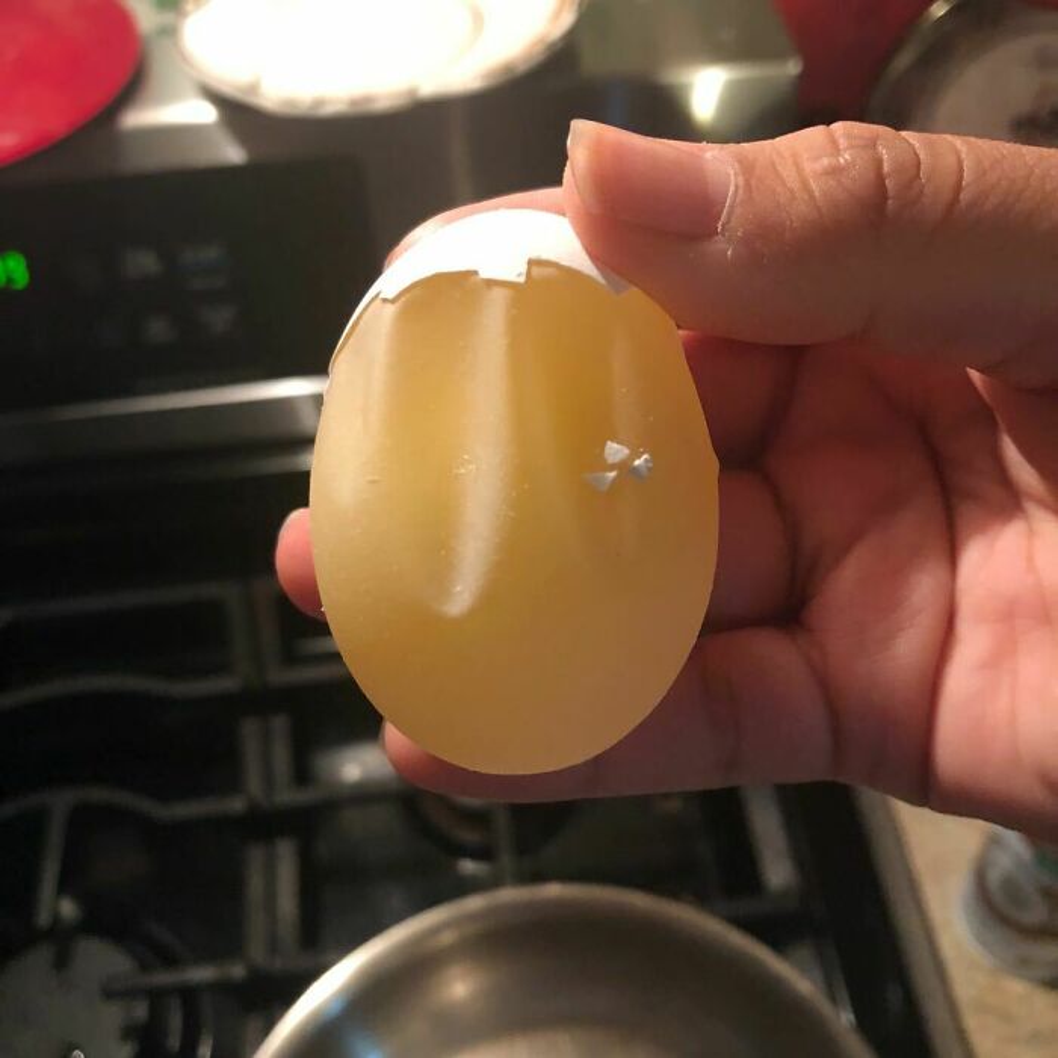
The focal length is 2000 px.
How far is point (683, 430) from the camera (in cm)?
20.7
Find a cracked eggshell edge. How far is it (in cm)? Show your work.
Position in the image: (485, 256)
Opposite edges: (352, 313), (576, 238)
Size in the image = √((576 - 352)² + (313 - 238)²) = 236 px
Actual size ≈ 2.4 cm
Distance = focal length × actual size / size in the image = 2000 × 2.4 / 236 = 20.3 cm
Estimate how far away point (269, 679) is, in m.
0.277
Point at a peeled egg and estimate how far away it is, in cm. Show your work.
Position in the image: (514, 496)
Opposite edges: (496, 210), (528, 773)
Size in the image = √((528 - 496)² + (773 - 210)²) = 564 px
Actual size ≈ 5.7 cm
Distance = focal length × actual size / size in the image = 2000 × 5.7 / 564 = 20.2 cm
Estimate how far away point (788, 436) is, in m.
0.260
